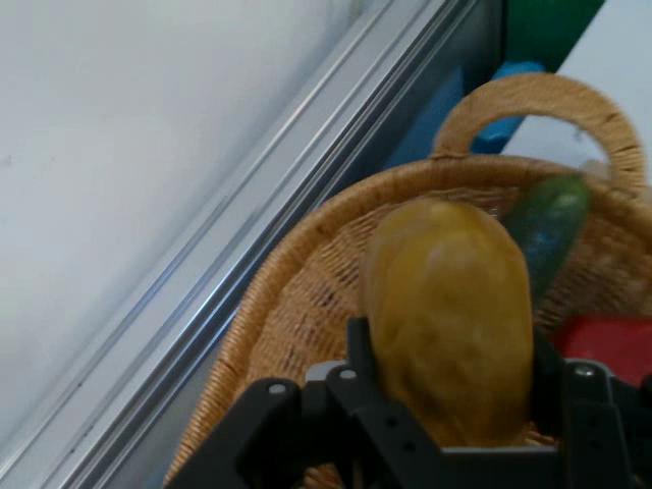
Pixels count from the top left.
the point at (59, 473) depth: 433 millimetres.
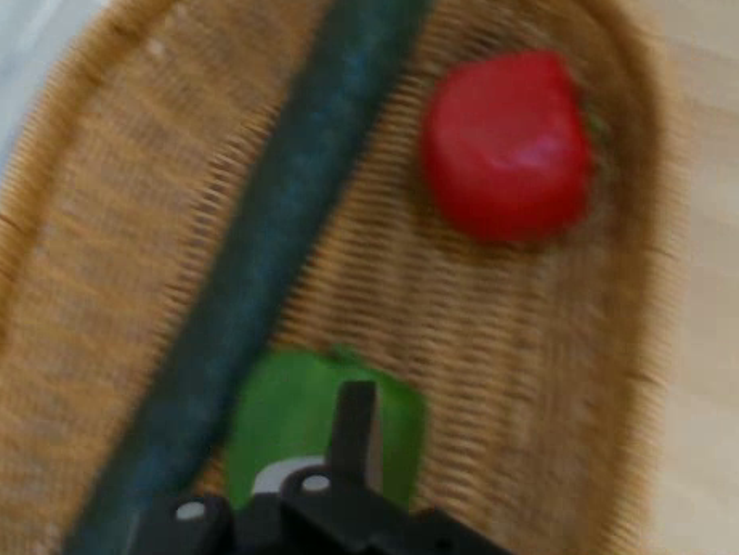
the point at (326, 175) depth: 371 millimetres.
